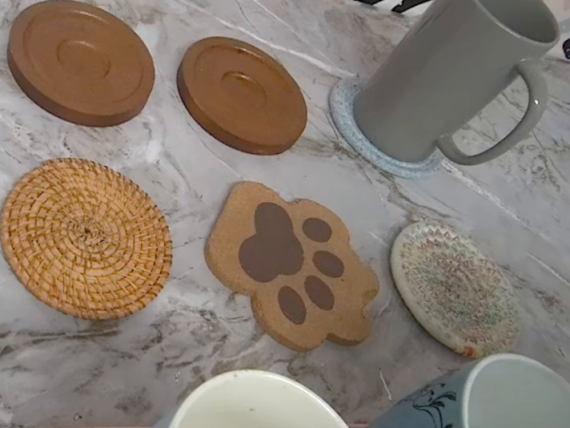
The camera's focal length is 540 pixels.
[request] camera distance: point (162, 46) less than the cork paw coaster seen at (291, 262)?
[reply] No
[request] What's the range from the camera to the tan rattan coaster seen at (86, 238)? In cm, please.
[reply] The tan rattan coaster seen at (86, 238) sits about 30.2 centimetres away.
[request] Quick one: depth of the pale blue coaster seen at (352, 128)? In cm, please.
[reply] Around 50.4 centimetres.
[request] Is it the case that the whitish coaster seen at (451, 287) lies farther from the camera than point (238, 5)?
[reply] No
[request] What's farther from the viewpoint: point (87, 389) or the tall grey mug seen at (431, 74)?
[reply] It would be the tall grey mug seen at (431, 74).
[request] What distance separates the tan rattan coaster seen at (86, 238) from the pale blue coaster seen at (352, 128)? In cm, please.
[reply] approx 27.0 centimetres
